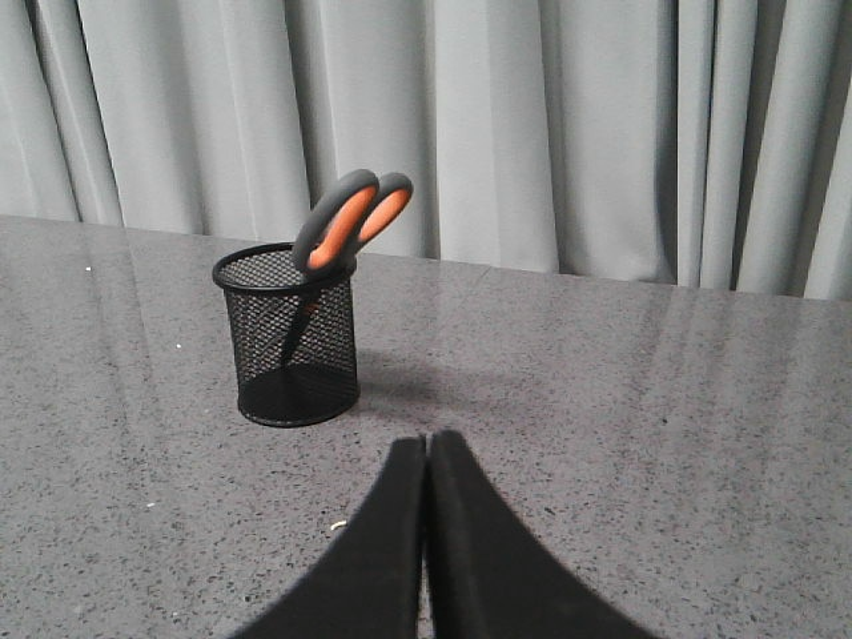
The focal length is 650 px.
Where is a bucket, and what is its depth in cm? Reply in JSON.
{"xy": [293, 340], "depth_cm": 39.3}
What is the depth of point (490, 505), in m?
0.087
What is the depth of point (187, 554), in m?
0.313
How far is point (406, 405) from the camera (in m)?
0.435
